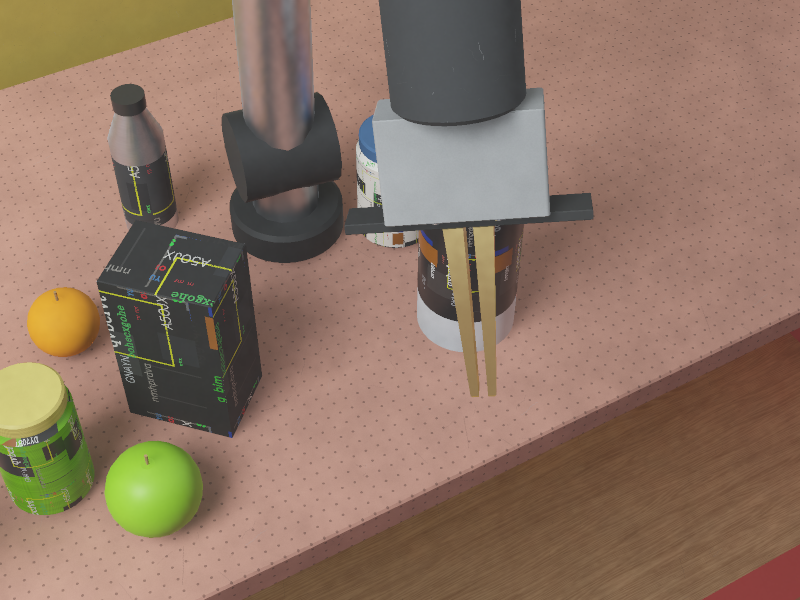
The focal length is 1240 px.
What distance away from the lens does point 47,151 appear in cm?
127.5

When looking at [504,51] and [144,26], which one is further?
[144,26]

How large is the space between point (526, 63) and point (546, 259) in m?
0.30

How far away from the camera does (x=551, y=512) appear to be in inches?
80.58

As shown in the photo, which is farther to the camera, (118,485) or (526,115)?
(118,485)

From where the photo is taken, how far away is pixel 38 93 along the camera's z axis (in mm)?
1339

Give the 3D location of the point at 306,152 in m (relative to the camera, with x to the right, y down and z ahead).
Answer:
(-0.083, -0.130, 1.095)

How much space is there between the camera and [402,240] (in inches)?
45.98

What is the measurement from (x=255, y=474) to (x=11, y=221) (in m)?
0.39

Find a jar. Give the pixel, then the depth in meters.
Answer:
[41, 441], 0.909 meters

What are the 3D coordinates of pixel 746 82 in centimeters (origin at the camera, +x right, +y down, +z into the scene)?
(38.0, -23.8, 135.7)

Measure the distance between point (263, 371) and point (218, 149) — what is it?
0.30 metres

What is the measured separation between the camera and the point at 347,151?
1277 millimetres

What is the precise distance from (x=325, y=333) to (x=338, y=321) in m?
0.02

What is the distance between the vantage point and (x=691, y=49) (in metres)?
1.40

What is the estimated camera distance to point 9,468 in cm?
93.1

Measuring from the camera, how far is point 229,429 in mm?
1022

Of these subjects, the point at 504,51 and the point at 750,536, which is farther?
the point at 750,536
